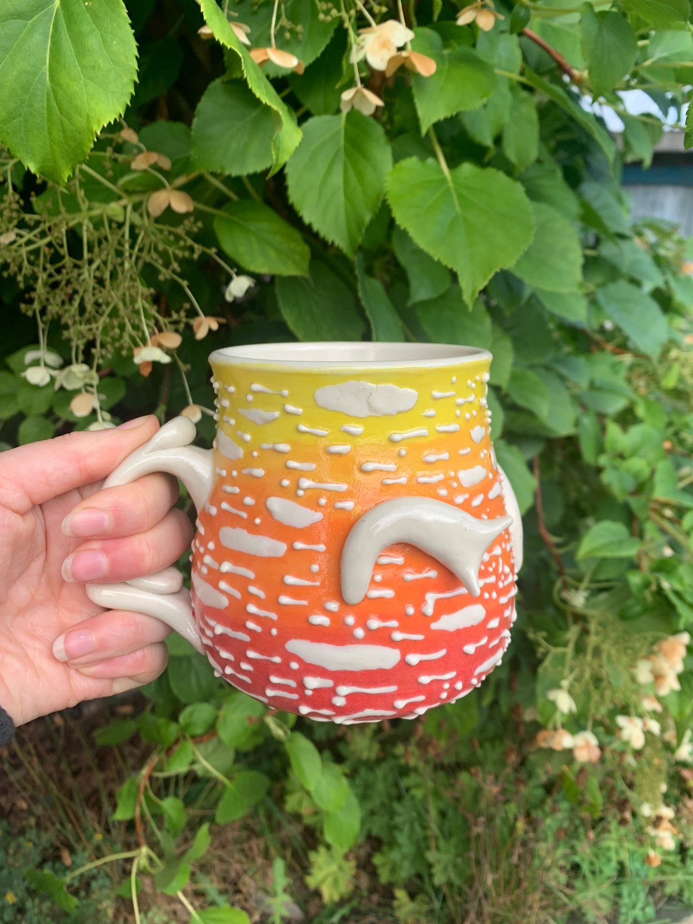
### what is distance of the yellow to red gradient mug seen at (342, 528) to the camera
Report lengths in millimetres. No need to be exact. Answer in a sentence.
The camera is 238 mm from the yellow to red gradient mug seen at (342, 528).

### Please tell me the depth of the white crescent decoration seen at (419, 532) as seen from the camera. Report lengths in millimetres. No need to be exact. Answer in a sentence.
The camera is 235 mm from the white crescent decoration seen at (419, 532).

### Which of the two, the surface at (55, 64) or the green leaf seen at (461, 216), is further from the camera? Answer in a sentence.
The green leaf seen at (461, 216) is the more distant one.

